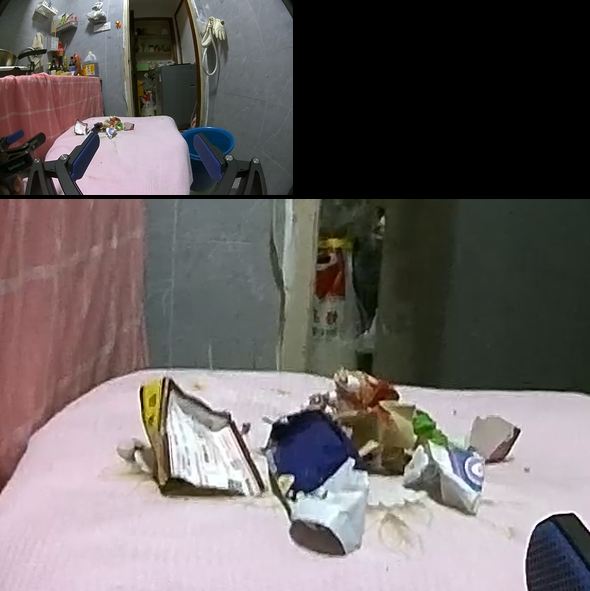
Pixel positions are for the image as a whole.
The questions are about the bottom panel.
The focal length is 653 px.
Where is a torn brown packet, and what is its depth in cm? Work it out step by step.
Position in the image: (202, 453)
Edge pixels: (161, 377), (216, 494)
Size in pixels = √((216 - 161)² + (494 - 377)²) = 129 px
True size ≈ 7.0 cm
Depth = focal length × true size / size in pixels = 653 × 7.0 / 129 = 35.4 cm
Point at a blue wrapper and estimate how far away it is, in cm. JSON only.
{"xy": [308, 449], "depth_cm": 34.7}
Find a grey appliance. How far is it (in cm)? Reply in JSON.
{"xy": [507, 257], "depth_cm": 130.7}
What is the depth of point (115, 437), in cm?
40.2
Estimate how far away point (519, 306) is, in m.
1.334
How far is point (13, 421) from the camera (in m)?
0.417
